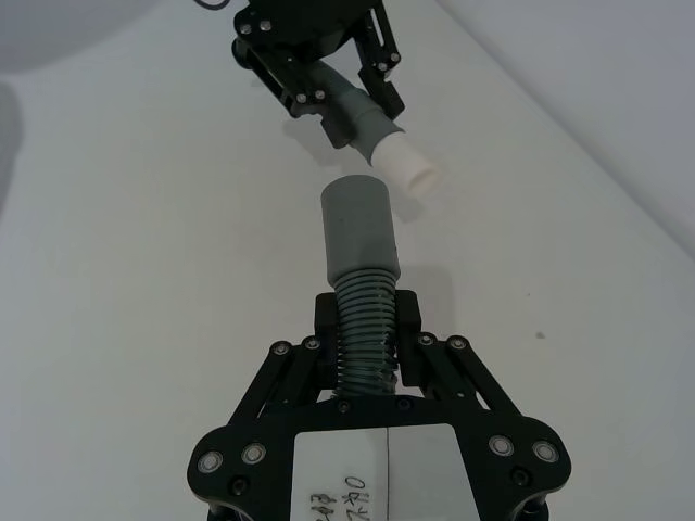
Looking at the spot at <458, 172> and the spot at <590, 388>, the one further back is the spot at <458, 172>.
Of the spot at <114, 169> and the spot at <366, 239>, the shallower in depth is the spot at <366, 239>.
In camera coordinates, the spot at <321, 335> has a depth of 0.158 meters.
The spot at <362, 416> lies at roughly 0.112 meters from the camera.
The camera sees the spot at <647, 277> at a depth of 0.320 meters.
